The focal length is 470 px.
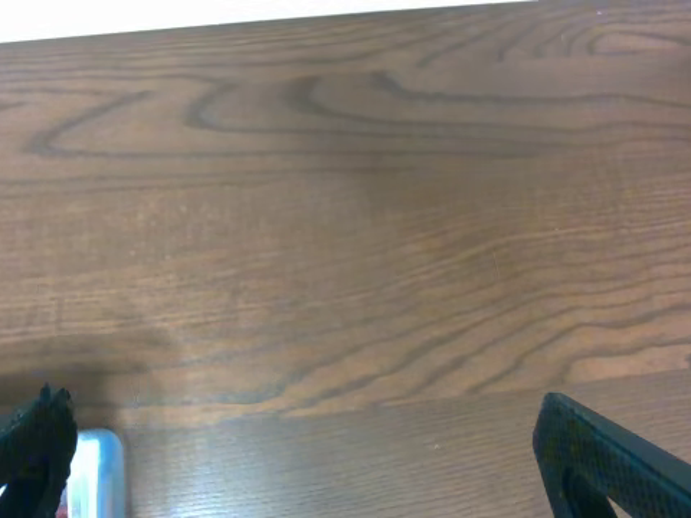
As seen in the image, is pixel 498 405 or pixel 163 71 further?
pixel 163 71

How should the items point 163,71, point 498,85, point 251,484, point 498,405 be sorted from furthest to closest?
1. point 498,85
2. point 163,71
3. point 498,405
4. point 251,484

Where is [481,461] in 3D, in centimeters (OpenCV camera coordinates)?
(10.1, 15.2, 36.0)

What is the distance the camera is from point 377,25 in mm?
437

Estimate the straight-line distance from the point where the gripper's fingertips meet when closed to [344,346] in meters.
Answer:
0.276

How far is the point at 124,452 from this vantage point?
13.12 inches

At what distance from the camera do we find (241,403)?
350 mm

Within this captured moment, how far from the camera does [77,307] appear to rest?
35.2 cm

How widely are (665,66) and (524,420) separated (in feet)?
1.163

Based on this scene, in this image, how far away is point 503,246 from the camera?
40.1cm

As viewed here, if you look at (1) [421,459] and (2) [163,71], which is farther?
(2) [163,71]

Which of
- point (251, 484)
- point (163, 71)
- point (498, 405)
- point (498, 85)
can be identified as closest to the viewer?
point (251, 484)

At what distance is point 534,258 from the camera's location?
15.81 inches

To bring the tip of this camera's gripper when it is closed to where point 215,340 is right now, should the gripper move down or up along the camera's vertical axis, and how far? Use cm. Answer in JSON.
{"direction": "down", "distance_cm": 2.9}

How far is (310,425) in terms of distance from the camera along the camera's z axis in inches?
13.87

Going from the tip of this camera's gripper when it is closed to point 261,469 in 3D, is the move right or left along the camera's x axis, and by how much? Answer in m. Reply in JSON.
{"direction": "left", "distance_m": 0.054}

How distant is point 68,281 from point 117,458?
0.143 meters

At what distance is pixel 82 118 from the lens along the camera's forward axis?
38.6cm

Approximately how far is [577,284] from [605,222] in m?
0.062

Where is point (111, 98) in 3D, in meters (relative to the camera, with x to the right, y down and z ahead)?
(-0.206, -0.142, 0.393)

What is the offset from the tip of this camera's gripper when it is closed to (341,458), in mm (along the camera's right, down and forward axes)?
(6, 114, 255)

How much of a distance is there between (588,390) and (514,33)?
324 millimetres

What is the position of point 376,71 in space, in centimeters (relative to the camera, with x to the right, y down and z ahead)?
(2.7, -17.1, 42.7)

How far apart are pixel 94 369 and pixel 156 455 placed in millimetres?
81

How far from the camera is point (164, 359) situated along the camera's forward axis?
1.152 ft

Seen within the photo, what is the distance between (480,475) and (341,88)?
33.7 cm

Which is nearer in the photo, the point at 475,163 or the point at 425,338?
the point at 425,338
